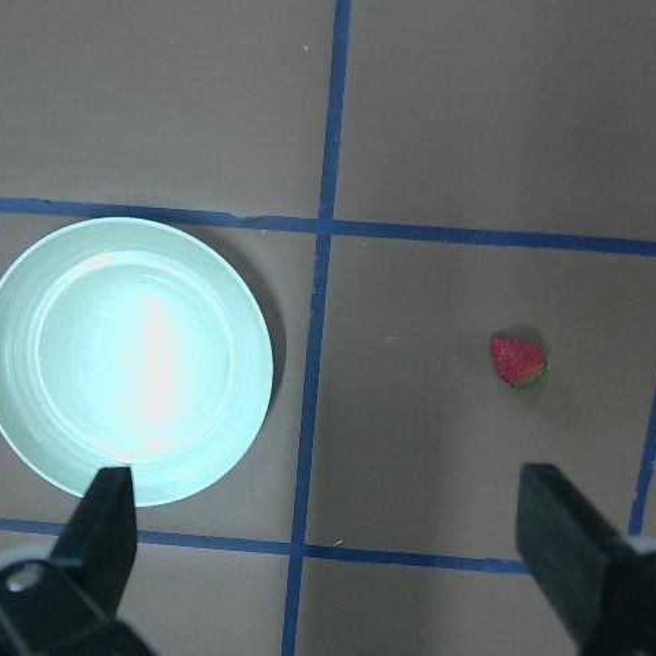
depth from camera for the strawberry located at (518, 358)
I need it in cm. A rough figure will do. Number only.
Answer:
41
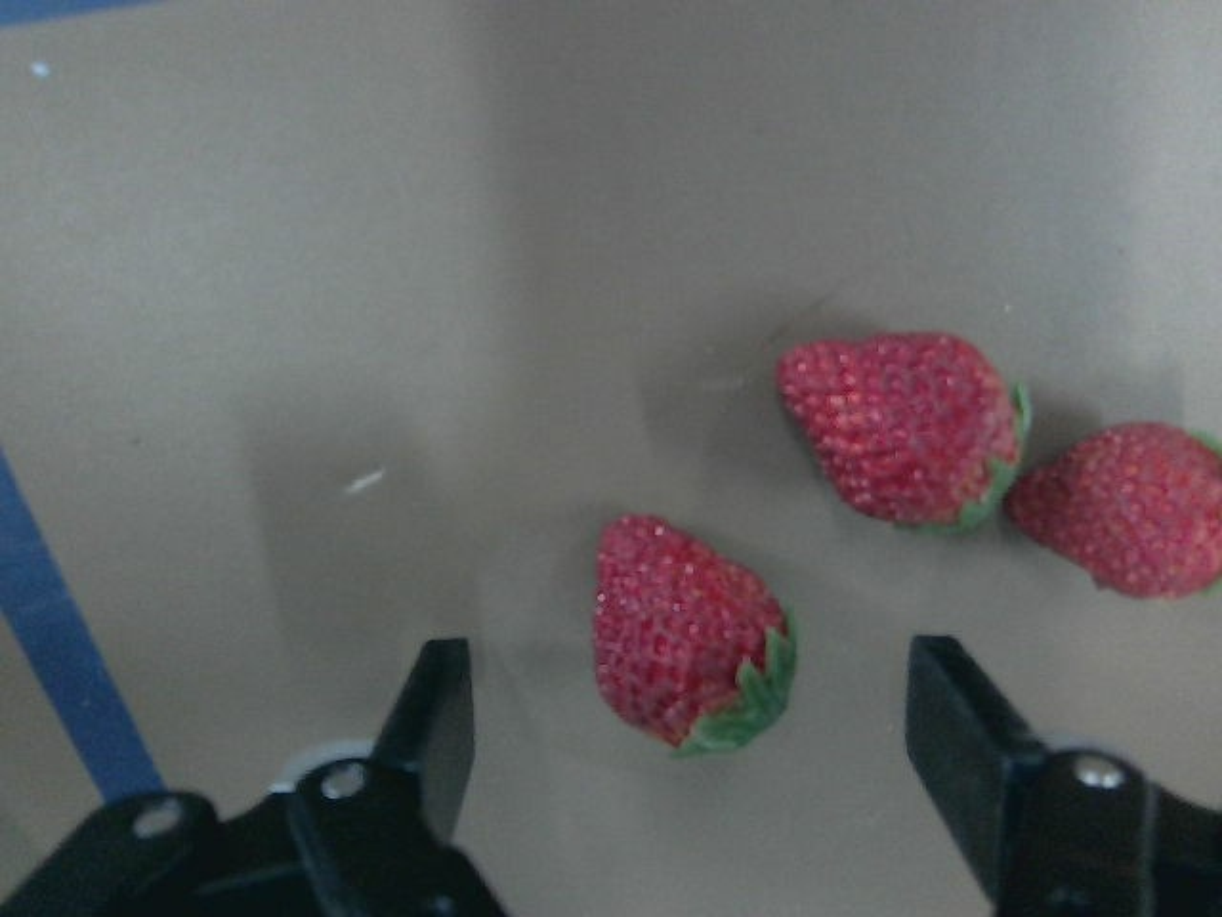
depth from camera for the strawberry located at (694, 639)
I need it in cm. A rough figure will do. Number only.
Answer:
13
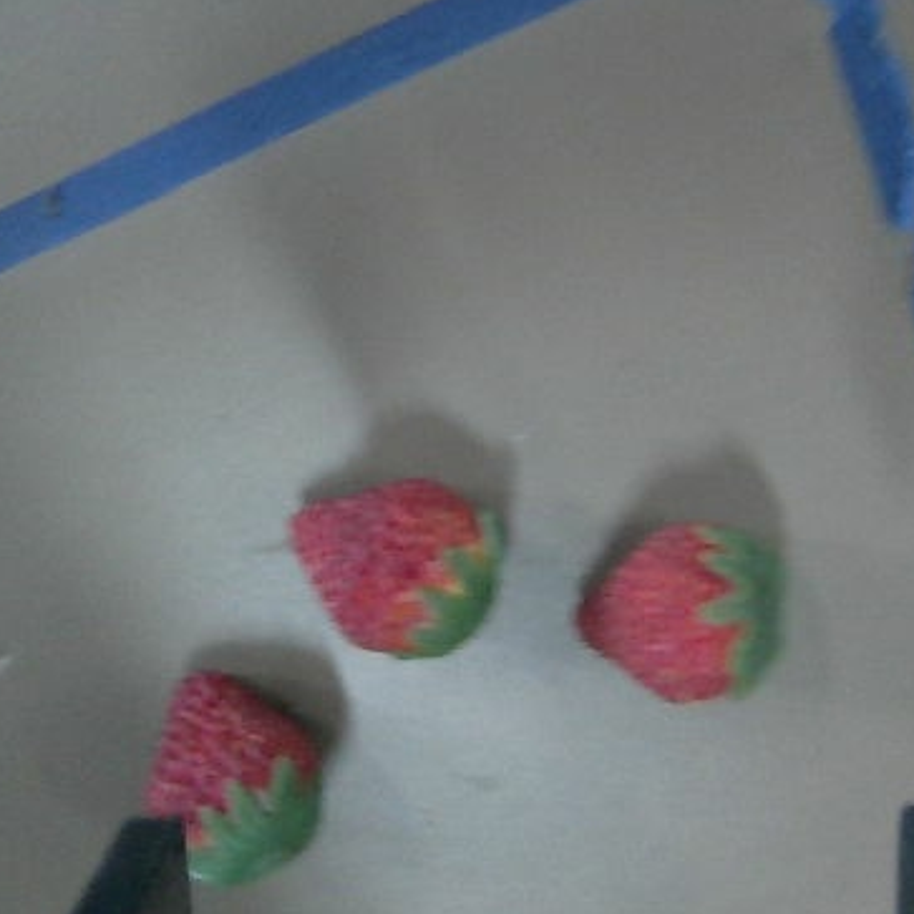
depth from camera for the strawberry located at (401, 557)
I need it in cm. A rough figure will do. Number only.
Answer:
20
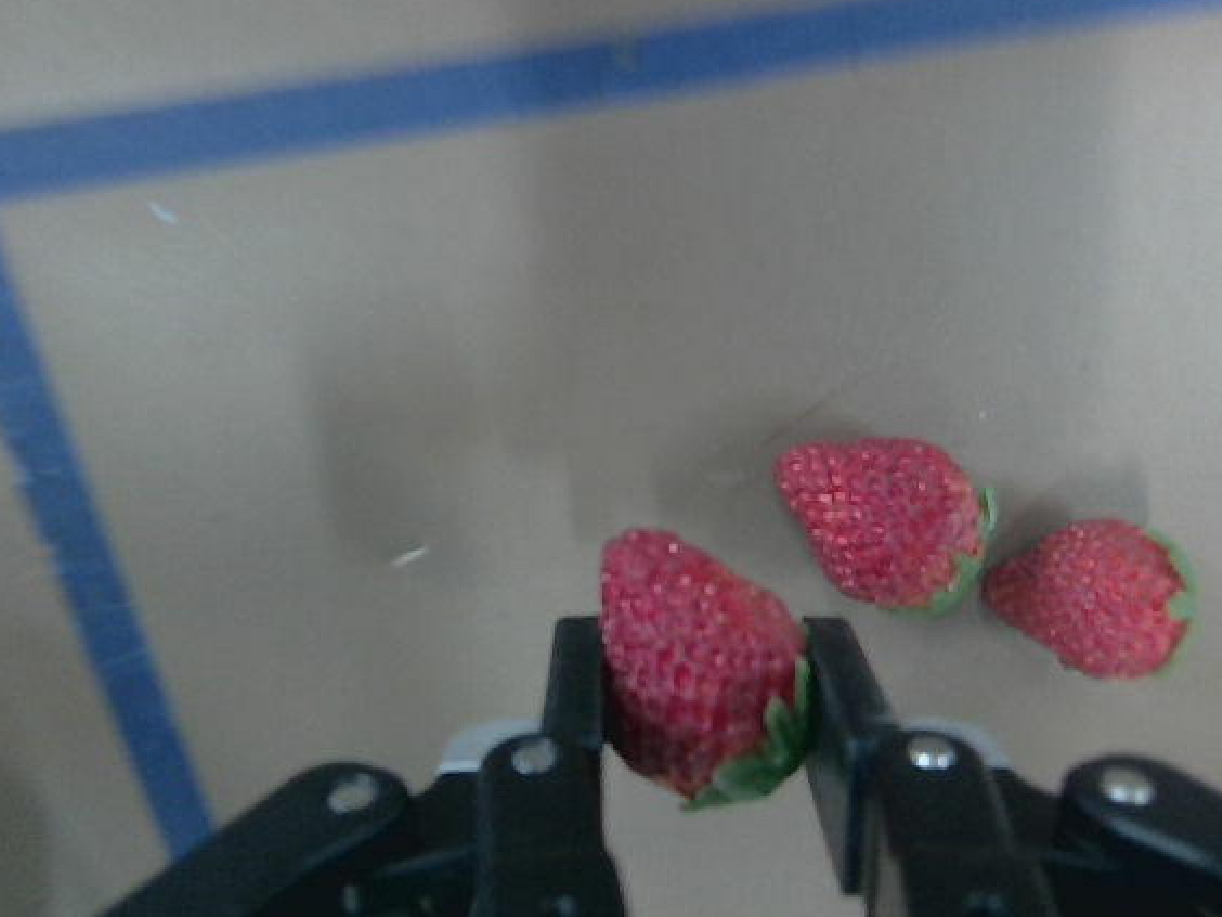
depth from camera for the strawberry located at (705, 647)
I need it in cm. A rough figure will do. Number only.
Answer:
13
